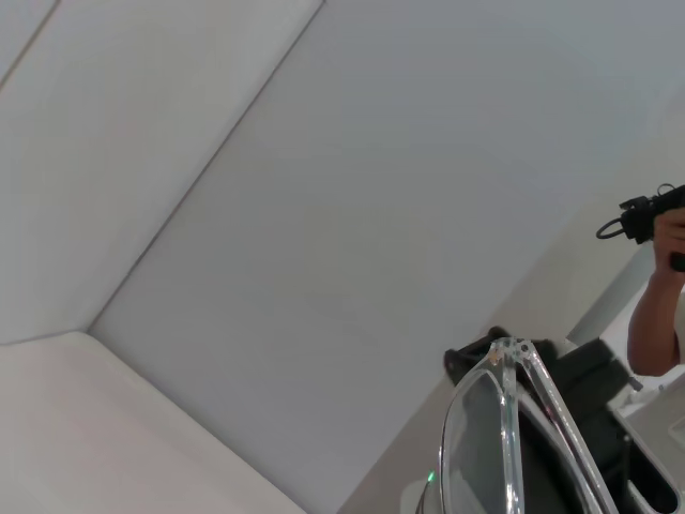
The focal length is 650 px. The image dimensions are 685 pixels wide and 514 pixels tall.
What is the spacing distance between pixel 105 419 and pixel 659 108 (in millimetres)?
699

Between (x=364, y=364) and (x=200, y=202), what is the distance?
287mm

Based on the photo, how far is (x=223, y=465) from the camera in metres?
0.766

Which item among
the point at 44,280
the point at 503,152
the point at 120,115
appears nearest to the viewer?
the point at 120,115

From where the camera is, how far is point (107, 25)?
0.486 meters

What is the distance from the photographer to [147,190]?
725 millimetres

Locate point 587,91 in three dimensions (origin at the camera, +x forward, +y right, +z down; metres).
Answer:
(0.754, 0.288, -0.193)

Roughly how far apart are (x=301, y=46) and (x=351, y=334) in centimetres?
35.7

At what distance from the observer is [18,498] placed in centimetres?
50.9

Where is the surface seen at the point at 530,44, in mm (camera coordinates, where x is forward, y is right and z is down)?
(759, 225, -249)

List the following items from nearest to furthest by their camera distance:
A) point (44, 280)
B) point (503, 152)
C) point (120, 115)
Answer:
1. point (120, 115)
2. point (44, 280)
3. point (503, 152)

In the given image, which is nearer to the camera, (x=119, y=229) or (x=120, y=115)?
(x=120, y=115)

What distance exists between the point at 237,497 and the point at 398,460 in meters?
0.656

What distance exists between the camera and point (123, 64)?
0.534 m

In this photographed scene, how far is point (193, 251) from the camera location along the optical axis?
0.824 metres

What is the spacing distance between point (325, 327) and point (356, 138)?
0.767ft

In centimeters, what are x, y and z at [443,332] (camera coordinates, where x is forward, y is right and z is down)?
(78.3, 13.0, 8.7)

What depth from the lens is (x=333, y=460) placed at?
2.635 feet

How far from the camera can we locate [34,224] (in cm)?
57.8

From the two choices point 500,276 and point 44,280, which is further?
point 500,276

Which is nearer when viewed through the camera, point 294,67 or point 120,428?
point 120,428

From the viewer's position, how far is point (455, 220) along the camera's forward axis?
77.8 centimetres

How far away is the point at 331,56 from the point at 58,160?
0.373 m
